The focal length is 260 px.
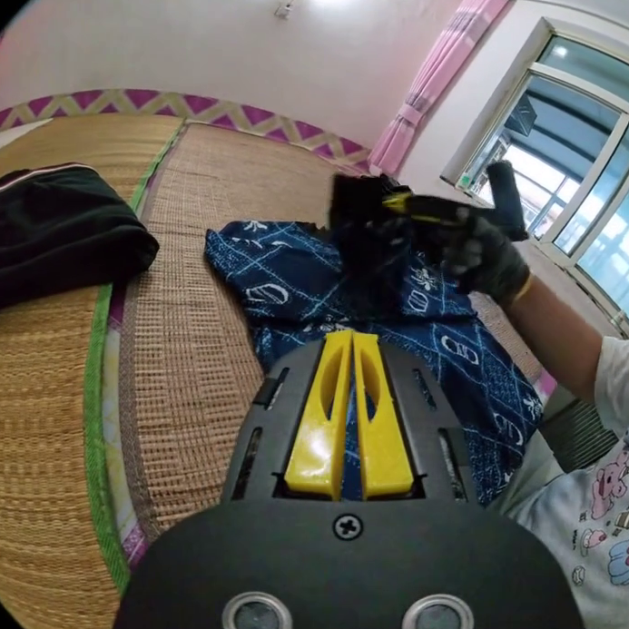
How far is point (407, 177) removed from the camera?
6.433ft

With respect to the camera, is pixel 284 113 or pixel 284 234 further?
pixel 284 113

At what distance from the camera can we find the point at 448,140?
1.584 meters

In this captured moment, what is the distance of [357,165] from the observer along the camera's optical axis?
2.248 m

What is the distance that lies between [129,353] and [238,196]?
20.78 inches

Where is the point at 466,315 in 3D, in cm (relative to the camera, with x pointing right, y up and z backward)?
(37.1, 0.2, -55.4)

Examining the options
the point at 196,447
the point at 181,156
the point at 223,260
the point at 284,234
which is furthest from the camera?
the point at 181,156

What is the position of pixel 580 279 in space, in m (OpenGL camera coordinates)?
(1.587, 0.254, -0.987)

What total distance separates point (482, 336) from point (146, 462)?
66.6 centimetres

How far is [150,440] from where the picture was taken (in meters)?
0.186

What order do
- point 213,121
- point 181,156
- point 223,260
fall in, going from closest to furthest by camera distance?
point 223,260, point 181,156, point 213,121

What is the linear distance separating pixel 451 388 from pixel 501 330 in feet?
1.477

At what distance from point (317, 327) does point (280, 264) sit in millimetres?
149

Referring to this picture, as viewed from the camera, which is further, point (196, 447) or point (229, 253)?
point (229, 253)

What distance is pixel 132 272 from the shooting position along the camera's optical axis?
303 mm

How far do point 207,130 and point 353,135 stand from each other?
1.314 metres

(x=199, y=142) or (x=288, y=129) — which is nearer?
(x=199, y=142)

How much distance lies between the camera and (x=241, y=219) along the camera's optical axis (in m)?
0.544

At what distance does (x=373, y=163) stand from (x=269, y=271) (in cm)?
214.0

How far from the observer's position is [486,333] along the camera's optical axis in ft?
1.810

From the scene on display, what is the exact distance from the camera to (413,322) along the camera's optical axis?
462 mm

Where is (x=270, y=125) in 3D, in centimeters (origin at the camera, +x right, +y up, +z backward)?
(-40.4, 149.3, -172.7)

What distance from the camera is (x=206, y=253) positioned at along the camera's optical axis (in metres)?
0.396
